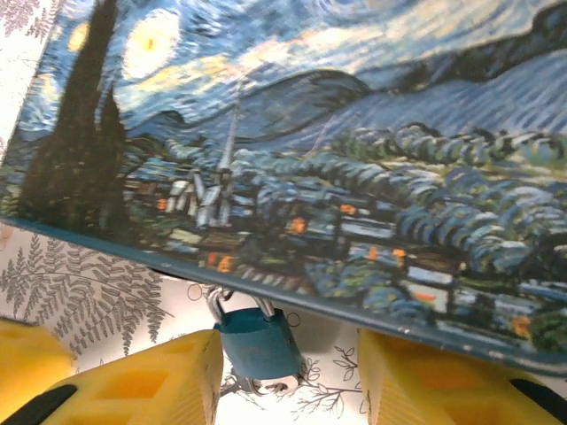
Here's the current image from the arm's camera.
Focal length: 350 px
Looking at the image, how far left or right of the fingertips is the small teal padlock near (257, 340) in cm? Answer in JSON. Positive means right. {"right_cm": -1.0}
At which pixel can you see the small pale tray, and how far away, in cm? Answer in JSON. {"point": null, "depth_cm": null}
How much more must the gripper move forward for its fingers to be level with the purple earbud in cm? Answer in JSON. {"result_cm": null}
